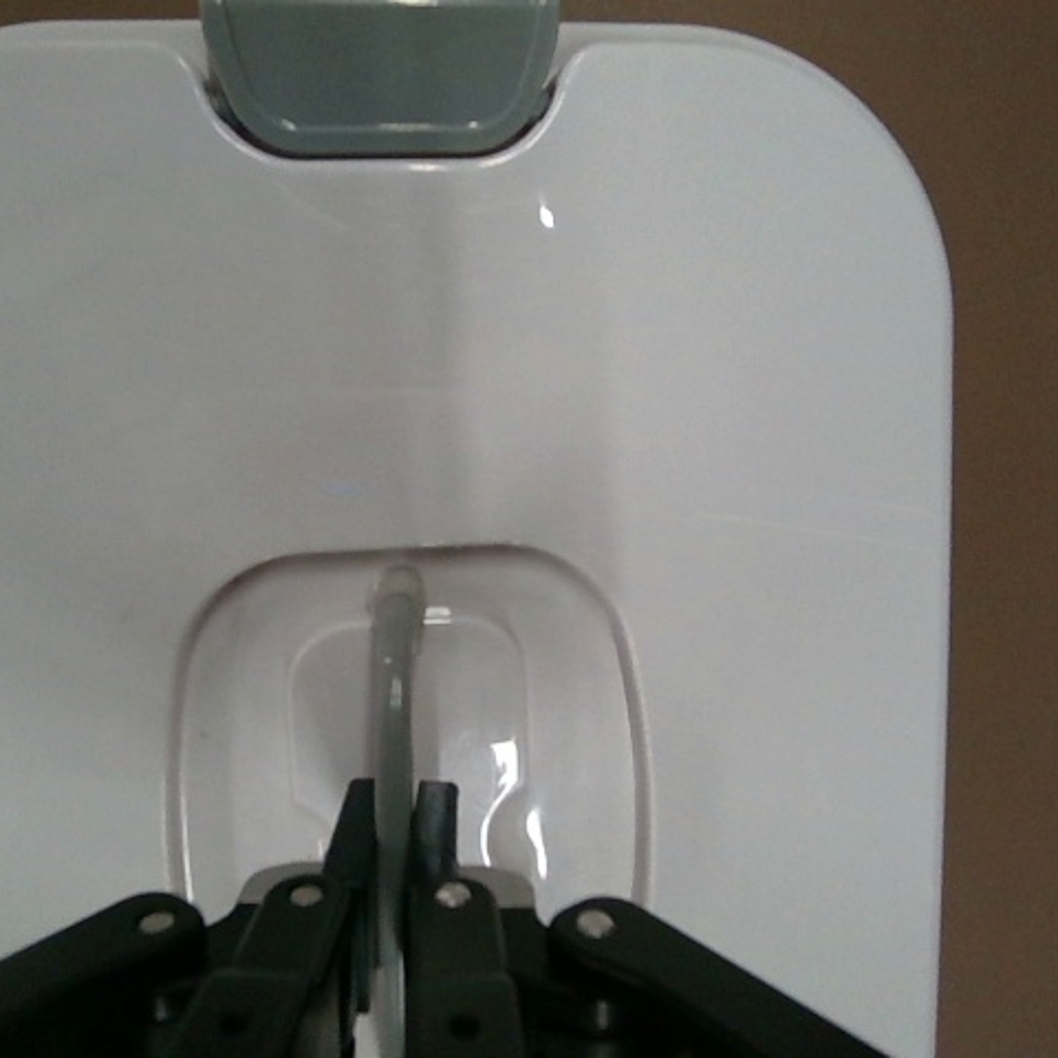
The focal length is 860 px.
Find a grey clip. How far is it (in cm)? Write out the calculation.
Location: (327, 78)
Edge pixels: (217, 78), (547, 78)
Apparent span = 547 − 217 = 330 px
Real span ≈ 5.8 cm
Depth = focal length × real span ÷ apparent span = 860 × 5.8 ÷ 330 = 15.1 cm
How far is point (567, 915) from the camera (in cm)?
11.4
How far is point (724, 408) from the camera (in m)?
0.167
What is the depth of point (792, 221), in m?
0.165
